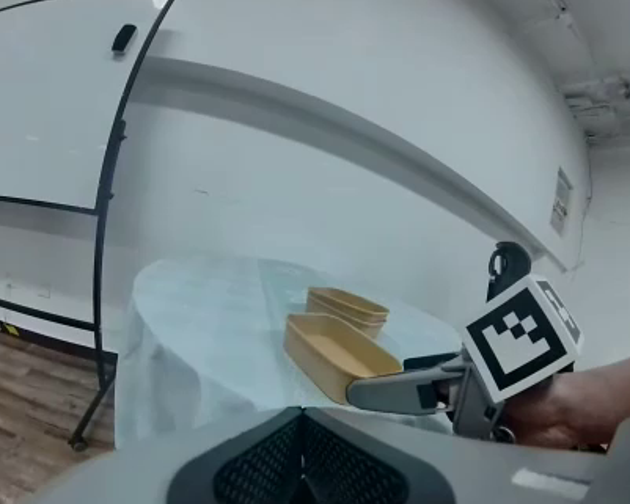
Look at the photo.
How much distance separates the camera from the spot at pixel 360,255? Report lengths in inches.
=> 51.3 in
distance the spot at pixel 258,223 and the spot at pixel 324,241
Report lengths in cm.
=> 34.4 cm
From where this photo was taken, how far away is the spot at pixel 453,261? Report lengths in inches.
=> 60.1 in
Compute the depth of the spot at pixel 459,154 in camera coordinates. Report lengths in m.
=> 1.220 m
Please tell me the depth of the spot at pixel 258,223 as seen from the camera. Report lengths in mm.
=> 1116 mm
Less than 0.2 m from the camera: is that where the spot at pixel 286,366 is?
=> No
